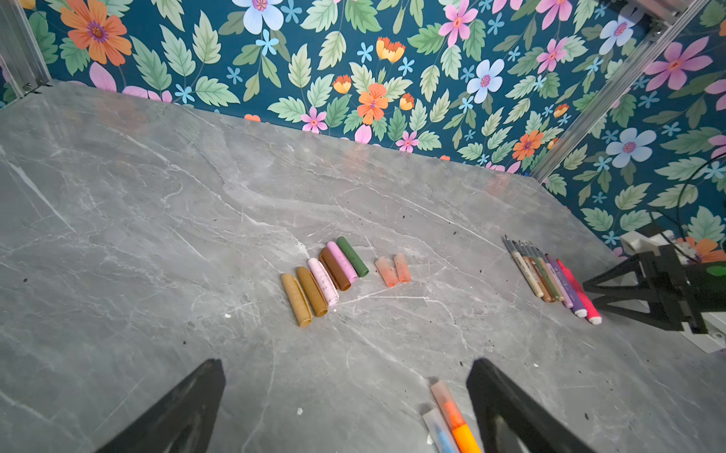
range to the surface at (317, 35) ... 47.7 centimeters.
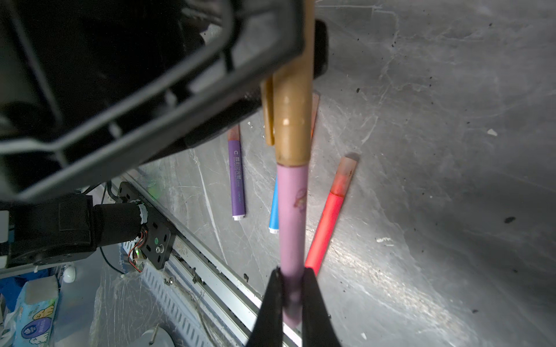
range to the surface at (104, 295) ... 40.5 centimeters.
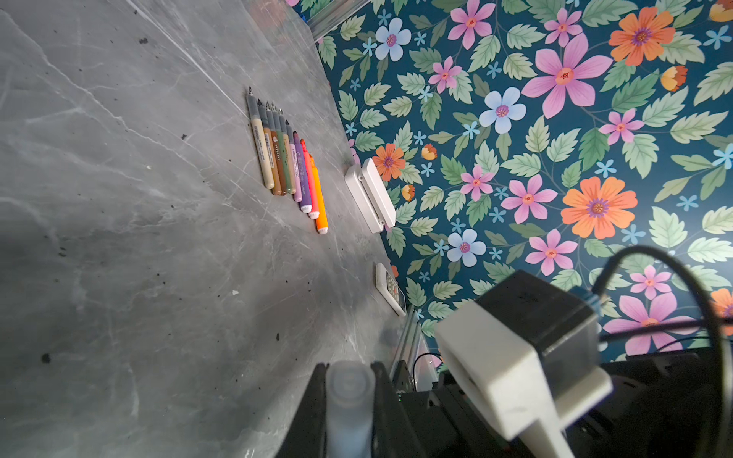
range to the surface at (622, 223) ... 51.3 centimeters.
